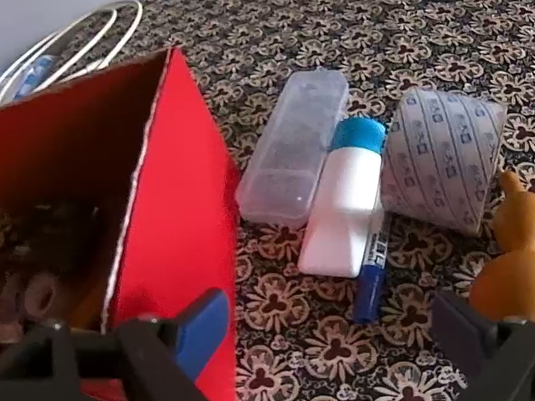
I need the width of the big printed tape roll. Answer in centimetres. Answer: Around 6.0 centimeters
Which is the closer of the two, the blue cap or the big printed tape roll? Answer: The big printed tape roll
